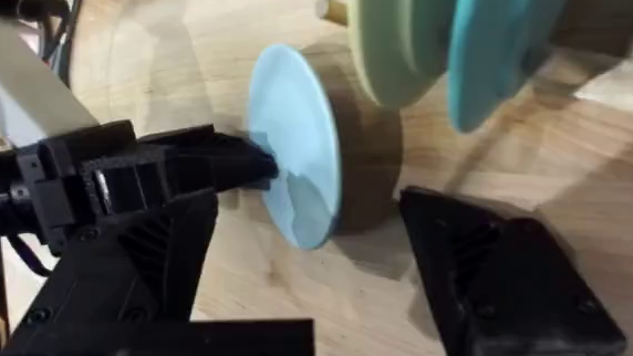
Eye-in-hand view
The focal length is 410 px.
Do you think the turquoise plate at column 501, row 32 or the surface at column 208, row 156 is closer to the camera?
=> turquoise plate at column 501, row 32
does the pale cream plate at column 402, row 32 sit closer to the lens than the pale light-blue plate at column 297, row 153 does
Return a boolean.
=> true
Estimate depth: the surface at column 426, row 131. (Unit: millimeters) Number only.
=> 200
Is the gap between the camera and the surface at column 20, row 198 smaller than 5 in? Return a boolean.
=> false
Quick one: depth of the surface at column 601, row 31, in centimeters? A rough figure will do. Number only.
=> 15
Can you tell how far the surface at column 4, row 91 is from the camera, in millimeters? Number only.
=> 230
